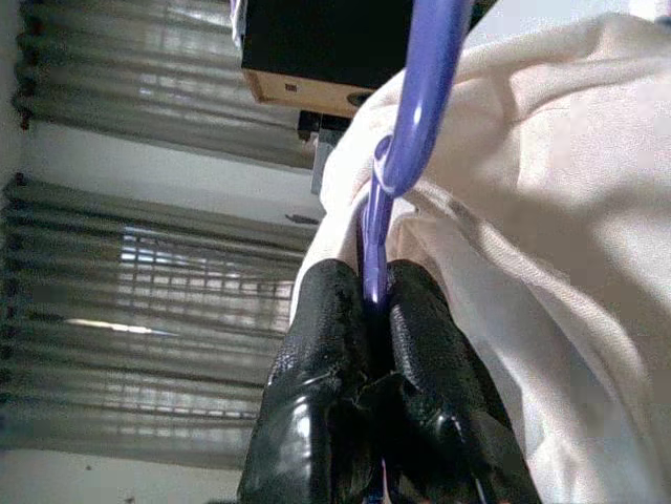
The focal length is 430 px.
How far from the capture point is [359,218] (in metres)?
0.10

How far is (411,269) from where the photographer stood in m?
0.08

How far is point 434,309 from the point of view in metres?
0.07

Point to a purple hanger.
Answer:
[408, 125]

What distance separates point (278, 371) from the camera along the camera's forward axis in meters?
0.07

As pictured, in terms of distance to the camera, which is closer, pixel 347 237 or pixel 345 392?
pixel 345 392

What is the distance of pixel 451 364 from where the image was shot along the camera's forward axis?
0.06m

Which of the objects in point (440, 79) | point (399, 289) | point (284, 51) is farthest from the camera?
point (284, 51)

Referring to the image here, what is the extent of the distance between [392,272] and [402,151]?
28 mm

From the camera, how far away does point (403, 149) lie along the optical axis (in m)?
0.06

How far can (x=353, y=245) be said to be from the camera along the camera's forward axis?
92 mm

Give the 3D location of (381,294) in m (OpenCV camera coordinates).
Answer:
(0.008, 0.008, 0.078)

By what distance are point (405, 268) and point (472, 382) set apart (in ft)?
0.09

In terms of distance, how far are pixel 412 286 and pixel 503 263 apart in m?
0.03

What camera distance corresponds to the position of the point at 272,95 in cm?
92.7

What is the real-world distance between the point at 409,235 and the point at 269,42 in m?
0.76

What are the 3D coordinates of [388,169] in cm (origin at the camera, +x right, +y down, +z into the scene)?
(0.8, -1.2, 6.5)

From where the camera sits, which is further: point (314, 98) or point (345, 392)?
point (314, 98)
